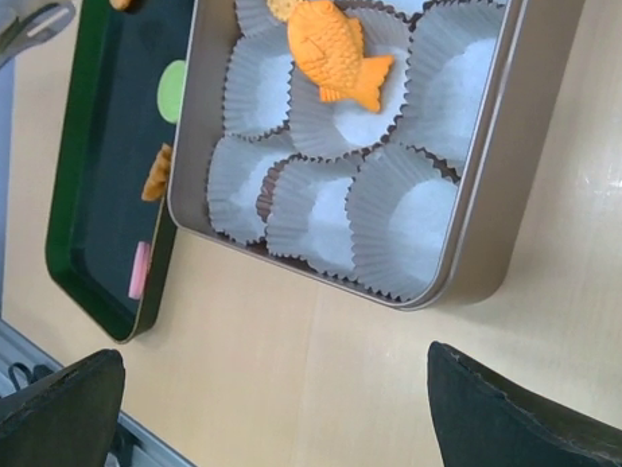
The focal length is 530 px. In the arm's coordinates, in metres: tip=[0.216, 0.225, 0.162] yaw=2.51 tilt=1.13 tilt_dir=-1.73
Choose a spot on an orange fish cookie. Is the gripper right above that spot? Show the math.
Orange fish cookie: at (326, 38)
Going straight down, the gripper lands at: (486, 342)
Offset right in the image ≈ -0.051 m
Offset up in the image ≈ 0.147 m
Image right, in the arm's axes = (cos(yaw), sin(yaw)) = (cos(2.51), sin(2.51)) = (-0.807, 0.590)
Image up, in the arm's axes = (-sin(yaw), cos(yaw)) = (-0.590, -0.807)
Move = offset right × image right + offset up × image up = -0.051 × (-0.807, 0.590) + 0.147 × (-0.590, -0.807) = (-0.046, -0.149) m
Goal = tip + move = (0.216, 0.225) + (-0.046, -0.149) = (0.170, 0.076) m
Distance to move = √((-0.046)² + (-0.149)²) = 0.156 m
Lined up (within 0.02 m)? 0.156 ≥ 0.02, so no
